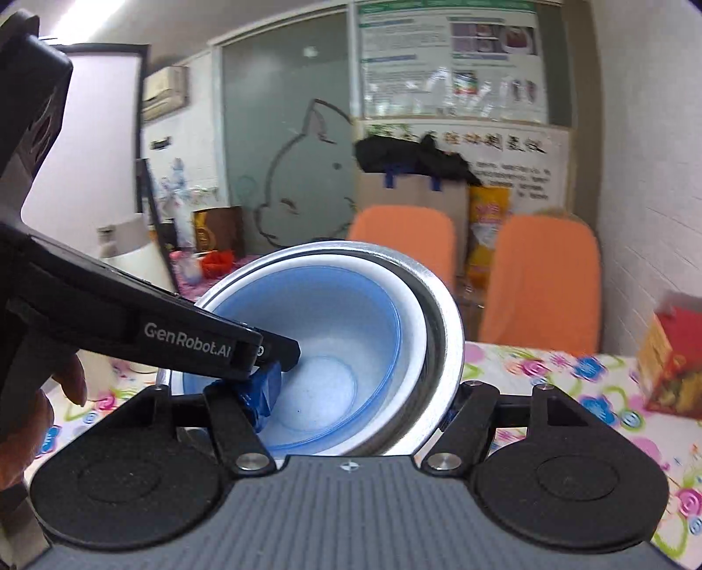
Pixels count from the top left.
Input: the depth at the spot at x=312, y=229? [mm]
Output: around 1669 millimeters
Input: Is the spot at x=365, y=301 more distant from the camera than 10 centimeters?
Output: yes
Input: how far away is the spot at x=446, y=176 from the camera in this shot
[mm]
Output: around 1106 millimeters
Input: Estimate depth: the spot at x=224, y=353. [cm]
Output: around 9.2 centimeters
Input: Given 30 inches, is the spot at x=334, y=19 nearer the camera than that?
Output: no
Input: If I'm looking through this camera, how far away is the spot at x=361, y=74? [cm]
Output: around 122.0 centimeters
